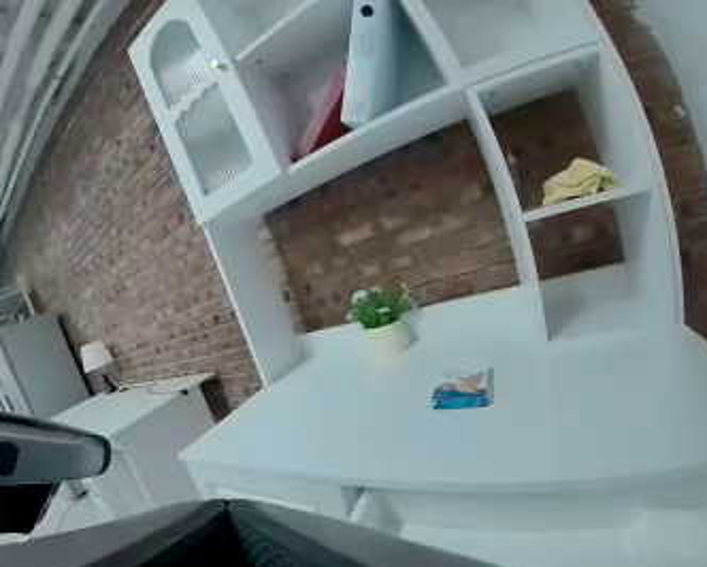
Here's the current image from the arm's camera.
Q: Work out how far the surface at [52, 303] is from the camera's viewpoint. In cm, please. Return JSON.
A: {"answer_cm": 190.3}
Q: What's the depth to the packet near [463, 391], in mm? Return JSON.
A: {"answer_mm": 553}
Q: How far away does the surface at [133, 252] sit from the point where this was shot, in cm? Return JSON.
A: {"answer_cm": 142.1}
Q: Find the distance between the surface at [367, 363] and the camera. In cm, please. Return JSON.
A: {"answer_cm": 87.1}
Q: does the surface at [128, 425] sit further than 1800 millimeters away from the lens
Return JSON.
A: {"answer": false}
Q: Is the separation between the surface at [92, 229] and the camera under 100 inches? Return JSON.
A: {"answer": true}
